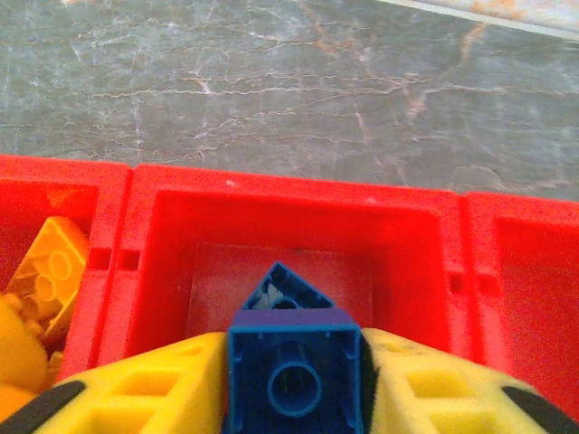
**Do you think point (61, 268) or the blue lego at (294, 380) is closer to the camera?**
Closer: the blue lego at (294, 380)

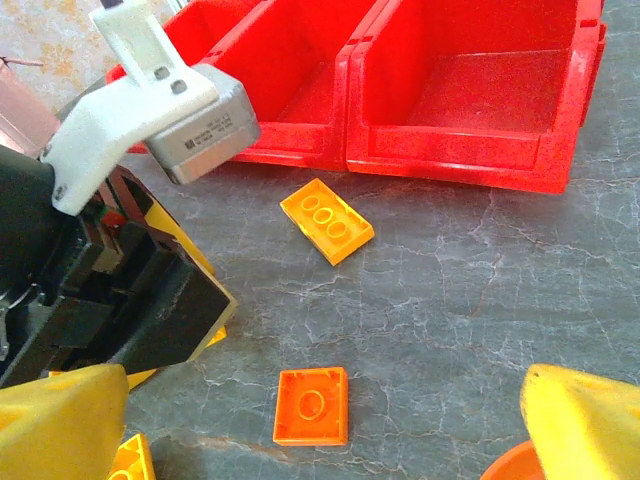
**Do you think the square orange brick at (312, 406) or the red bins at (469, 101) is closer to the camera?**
Closer: the square orange brick

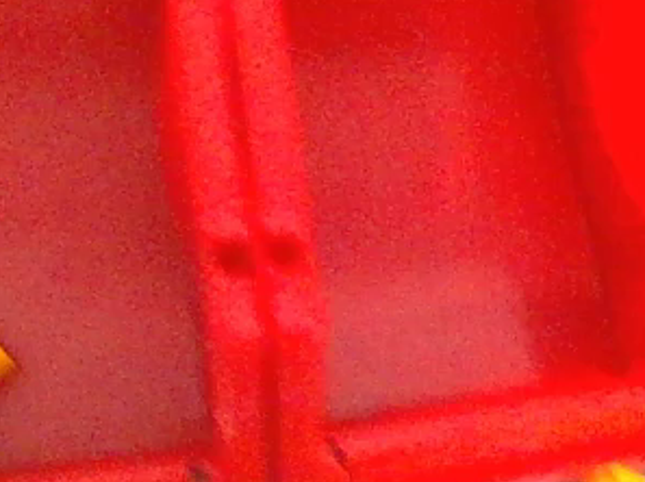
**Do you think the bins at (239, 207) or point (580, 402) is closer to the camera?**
Closer: the bins at (239, 207)

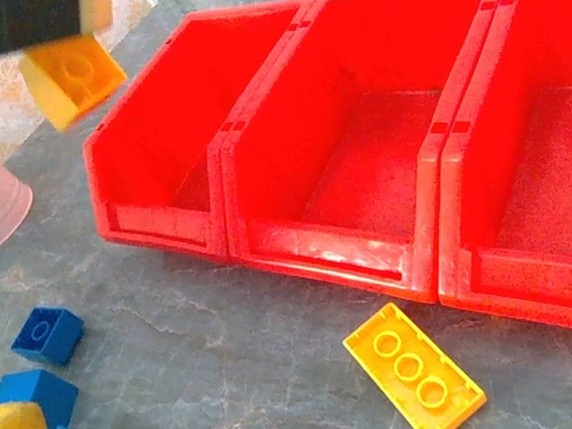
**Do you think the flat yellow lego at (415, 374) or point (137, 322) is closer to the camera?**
Closer: the flat yellow lego at (415, 374)

